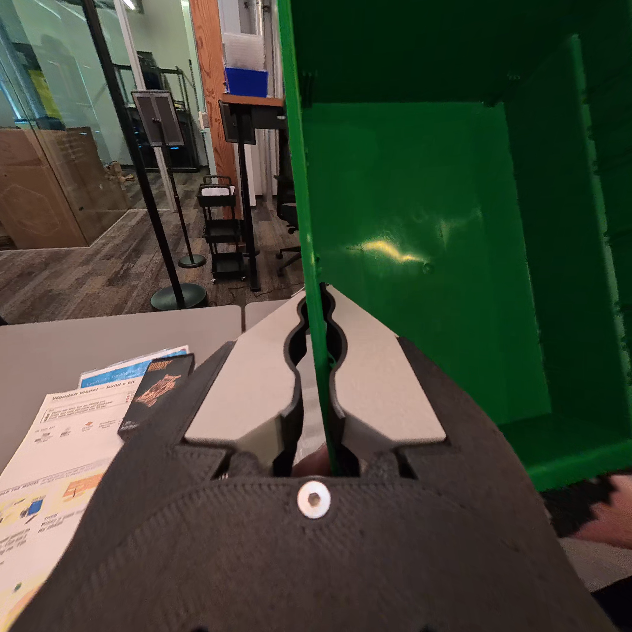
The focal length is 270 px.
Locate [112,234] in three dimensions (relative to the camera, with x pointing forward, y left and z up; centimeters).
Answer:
(295.2, 227.0, 90.7)

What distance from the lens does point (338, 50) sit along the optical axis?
0.547ft

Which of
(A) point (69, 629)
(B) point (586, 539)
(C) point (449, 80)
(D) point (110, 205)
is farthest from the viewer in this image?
(D) point (110, 205)

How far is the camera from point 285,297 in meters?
2.10

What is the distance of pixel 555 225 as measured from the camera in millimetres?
194

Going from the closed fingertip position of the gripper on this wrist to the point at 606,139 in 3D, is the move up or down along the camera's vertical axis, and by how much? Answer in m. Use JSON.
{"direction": "up", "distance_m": 0.094}

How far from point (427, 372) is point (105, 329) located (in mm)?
862

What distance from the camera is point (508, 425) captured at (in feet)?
0.67

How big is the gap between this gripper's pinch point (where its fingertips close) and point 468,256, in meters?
0.14

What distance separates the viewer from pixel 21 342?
65.4 centimetres

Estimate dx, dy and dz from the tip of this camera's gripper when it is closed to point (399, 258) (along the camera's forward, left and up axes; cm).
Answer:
(4.8, -6.3, 2.7)

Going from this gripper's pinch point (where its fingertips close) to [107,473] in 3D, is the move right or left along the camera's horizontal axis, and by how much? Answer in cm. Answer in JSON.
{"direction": "left", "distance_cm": 4.5}

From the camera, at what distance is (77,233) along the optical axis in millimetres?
2543

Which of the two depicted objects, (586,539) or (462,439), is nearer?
(462,439)

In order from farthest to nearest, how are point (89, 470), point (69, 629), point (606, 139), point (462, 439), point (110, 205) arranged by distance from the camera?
point (110, 205) → point (89, 470) → point (606, 139) → point (462, 439) → point (69, 629)

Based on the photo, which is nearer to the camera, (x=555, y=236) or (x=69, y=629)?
(x=69, y=629)

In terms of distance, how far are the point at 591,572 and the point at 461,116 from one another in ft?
1.93

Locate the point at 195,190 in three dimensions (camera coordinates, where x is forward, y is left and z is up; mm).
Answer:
(4759, 2165, 2260)

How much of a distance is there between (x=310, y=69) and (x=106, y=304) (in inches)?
90.67

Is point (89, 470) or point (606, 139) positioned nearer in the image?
point (606, 139)

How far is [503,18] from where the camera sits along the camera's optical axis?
16.3 cm

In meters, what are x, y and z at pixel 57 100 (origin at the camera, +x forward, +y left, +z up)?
(3.305, 3.219, 2.689)

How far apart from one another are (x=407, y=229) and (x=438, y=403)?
0.529 feet

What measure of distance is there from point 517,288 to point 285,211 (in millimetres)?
2150

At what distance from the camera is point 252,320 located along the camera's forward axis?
2.528 feet

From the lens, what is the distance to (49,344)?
2.142ft

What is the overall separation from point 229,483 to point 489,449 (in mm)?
58
